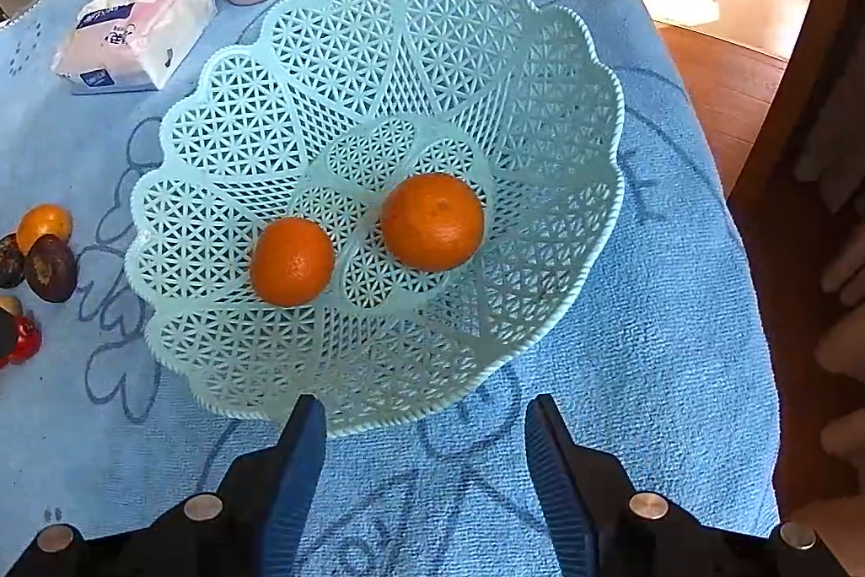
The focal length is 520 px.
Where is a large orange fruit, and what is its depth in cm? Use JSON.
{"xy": [428, 215], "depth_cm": 19.2}
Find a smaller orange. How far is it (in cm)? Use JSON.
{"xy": [45, 218], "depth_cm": 26.6}
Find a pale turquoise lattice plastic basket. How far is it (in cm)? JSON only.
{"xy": [373, 82], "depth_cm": 25.3}
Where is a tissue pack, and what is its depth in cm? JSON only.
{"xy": [133, 35], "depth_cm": 28.9}
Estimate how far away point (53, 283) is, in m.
0.255
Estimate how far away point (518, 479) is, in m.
0.175
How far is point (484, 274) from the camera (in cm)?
20.3
